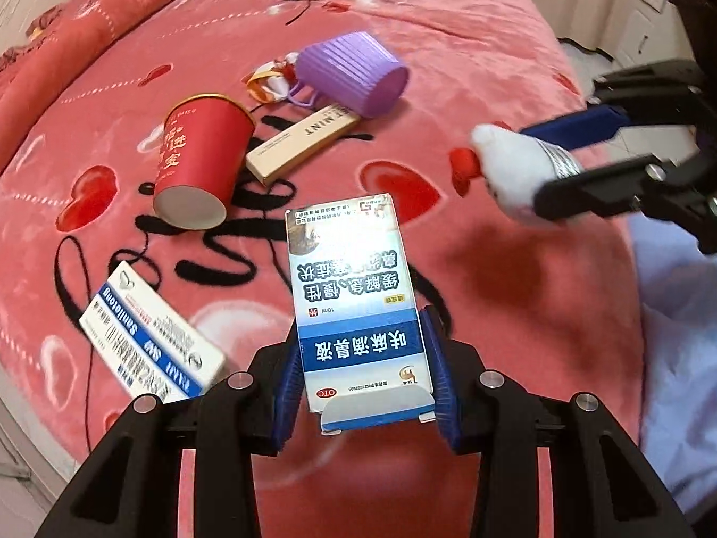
Which way the soft white plush toy moves to reach the small carton at pixel column 352, row 288, left or right in the image: left.
Looking at the image, the soft white plush toy is positioned relative to the small carton at pixel column 352, row 288 in this vertical direction: up.
